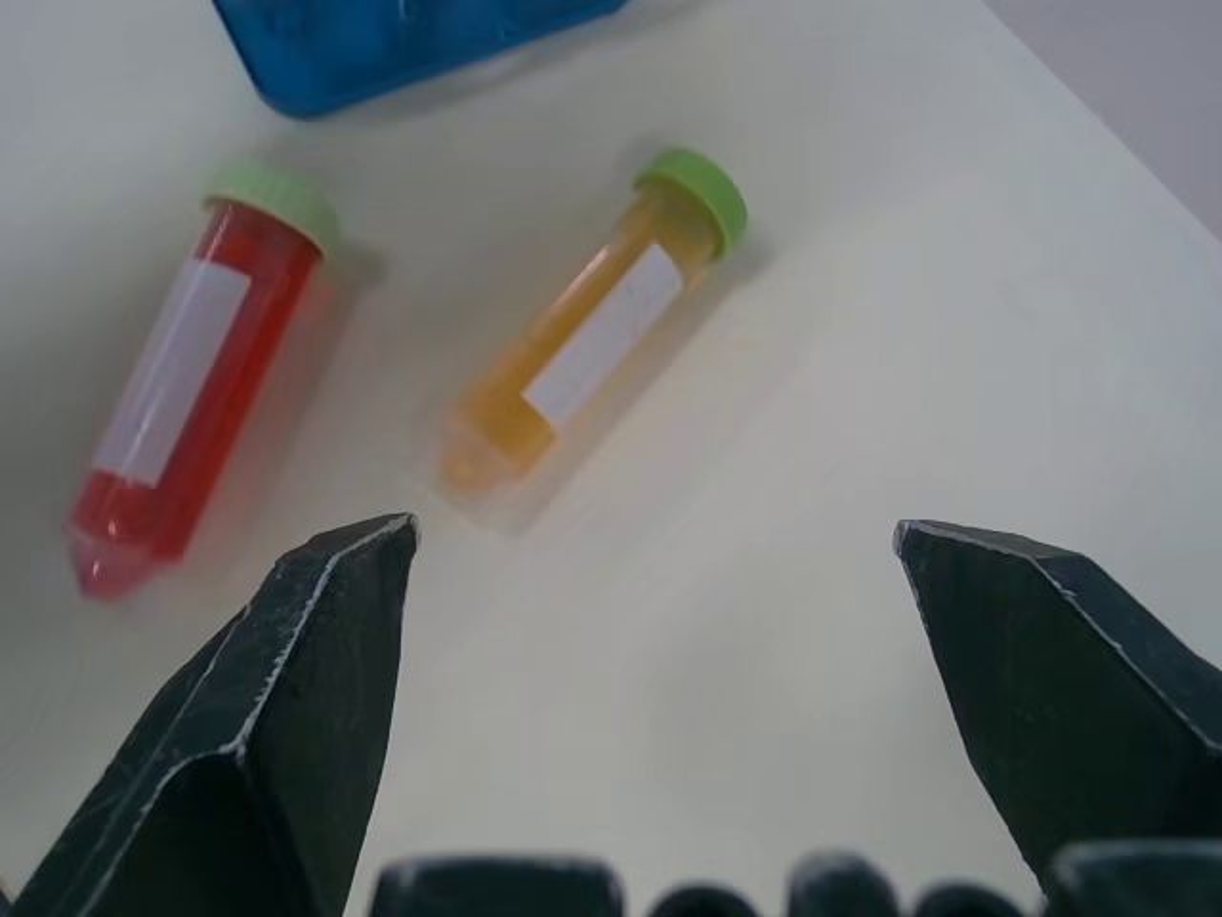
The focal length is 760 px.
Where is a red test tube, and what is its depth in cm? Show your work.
Pixel: (235, 295)
Endpoints: (86, 592), (292, 176)
Apparent size = √((292 − 86)² + (592 − 176)²) = 464 px
Real size ≈ 11.3 cm
Depth = focal length × real size ÷ apparent size = 760 × 11.3 ÷ 464 = 18.5 cm
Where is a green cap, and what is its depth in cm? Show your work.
Pixel: (690, 170)
Endpoints: (657, 158), (741, 232)
Apparent size = √((741 − 657)² + (232 − 158)²) = 112 px
Real size ≈ 3.1 cm
Depth = focal length × real size ÷ apparent size = 760 × 3.1 ÷ 112 = 21.0 cm
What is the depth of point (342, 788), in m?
0.070
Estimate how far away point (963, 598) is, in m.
0.086
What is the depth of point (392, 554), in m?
0.090
